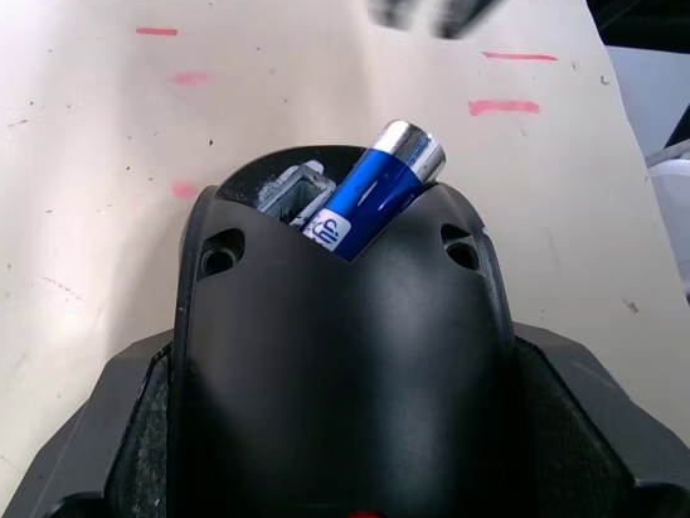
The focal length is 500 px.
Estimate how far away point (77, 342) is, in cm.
9.9
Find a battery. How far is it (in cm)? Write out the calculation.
Position in the image: (378, 185)
Edges: (351, 170), (398, 211)
Apparent span = sqrt((398 - 351)^2 + (211 - 170)^2) = 62 px
Physical span ≈ 1.2 cm
Distance = focal length * physical span / apparent span = 500 * 1.2 / 62 = 9.7 cm
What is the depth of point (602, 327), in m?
0.108
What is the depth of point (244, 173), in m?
0.099
